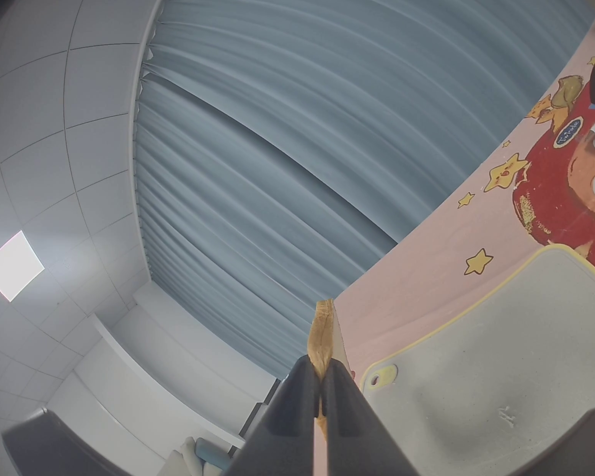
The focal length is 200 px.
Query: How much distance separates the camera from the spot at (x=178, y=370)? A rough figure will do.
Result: Approx. 248 cm.
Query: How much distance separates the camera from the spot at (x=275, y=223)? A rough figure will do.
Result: Approx. 121 cm.
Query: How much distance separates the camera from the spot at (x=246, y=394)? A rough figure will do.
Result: Approx. 257 cm.
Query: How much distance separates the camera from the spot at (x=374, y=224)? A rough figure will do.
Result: Approx. 91 cm.
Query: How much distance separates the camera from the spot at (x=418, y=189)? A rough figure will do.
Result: Approx. 76 cm.
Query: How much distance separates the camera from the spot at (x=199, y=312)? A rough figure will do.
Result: Approx. 267 cm.
